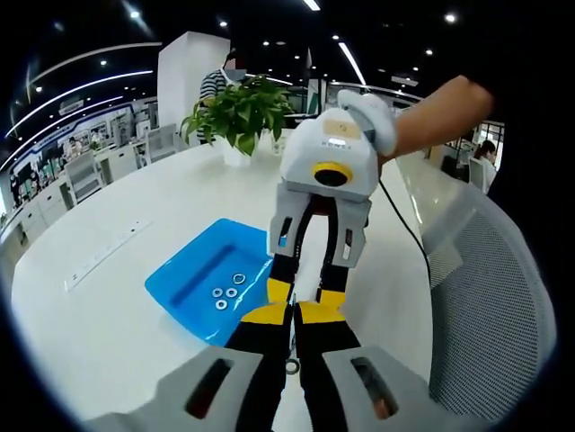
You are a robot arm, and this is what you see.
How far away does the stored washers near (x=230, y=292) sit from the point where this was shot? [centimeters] That's 23.4 centimeters.
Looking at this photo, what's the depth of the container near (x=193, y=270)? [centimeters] Roughly 24.5 centimeters.
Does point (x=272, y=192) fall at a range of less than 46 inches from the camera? Yes.
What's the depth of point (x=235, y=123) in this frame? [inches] Looks like 21.1 inches.
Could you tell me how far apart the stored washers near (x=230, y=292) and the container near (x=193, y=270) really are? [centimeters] Estimated: 6.6 centimeters.
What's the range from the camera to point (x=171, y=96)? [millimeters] Approximately 2246 millimeters.
